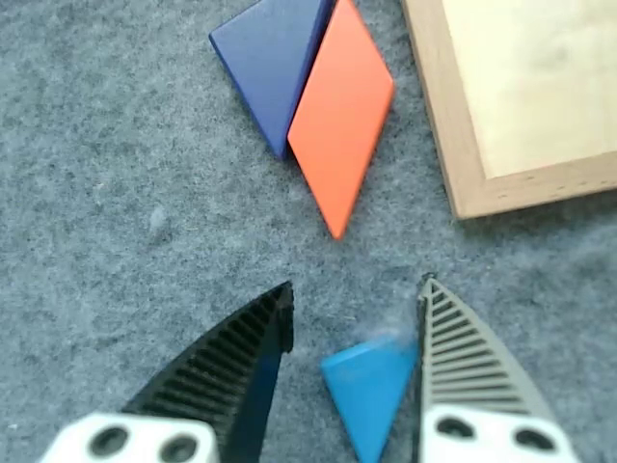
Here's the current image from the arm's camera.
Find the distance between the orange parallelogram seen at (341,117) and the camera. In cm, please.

12.4 centimeters

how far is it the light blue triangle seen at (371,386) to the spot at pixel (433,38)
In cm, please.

9.9 centimeters

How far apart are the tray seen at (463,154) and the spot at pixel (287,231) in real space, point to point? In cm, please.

5.5 centimeters

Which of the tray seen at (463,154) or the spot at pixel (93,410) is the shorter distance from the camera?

the tray seen at (463,154)

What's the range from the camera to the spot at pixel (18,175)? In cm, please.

15.1 centimeters

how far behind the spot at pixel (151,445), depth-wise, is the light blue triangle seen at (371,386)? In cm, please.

5.1 centimeters

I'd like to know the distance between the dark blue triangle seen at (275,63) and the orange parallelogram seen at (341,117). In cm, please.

2.6 centimeters

